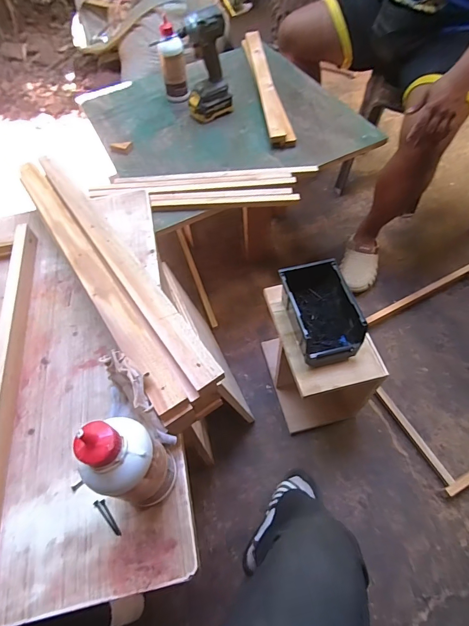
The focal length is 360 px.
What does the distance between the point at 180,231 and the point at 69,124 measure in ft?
4.721

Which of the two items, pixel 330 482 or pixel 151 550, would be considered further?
pixel 330 482

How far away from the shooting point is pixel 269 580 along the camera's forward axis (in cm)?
42.1

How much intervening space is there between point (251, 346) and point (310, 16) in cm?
114.3

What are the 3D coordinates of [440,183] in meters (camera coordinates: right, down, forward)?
(0.927, -0.583, 1.631)

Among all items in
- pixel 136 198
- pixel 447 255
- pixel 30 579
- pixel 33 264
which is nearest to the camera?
pixel 30 579

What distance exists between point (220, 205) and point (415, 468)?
85.6cm

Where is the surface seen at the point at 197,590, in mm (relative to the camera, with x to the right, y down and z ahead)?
(-86, 651, 849)

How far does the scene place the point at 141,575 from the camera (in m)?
0.407

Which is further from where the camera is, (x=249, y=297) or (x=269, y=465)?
(x=249, y=297)

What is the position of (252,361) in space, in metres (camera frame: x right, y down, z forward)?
(0.059, 0.156, 1.164)

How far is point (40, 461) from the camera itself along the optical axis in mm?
486

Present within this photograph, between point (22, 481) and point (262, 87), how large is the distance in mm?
1147

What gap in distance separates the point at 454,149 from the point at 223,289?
135.9 centimetres

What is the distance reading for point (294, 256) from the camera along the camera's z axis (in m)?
1.356

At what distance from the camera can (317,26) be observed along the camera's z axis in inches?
48.54

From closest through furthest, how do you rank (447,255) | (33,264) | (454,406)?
(33,264), (454,406), (447,255)

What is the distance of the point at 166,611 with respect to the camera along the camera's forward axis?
0.845 meters

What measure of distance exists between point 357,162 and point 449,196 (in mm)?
447

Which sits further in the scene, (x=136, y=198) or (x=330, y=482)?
(x=330, y=482)

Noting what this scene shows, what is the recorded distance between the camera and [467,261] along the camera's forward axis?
4.574 ft

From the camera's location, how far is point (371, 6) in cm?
112.8

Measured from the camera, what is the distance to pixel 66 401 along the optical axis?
20.68 inches
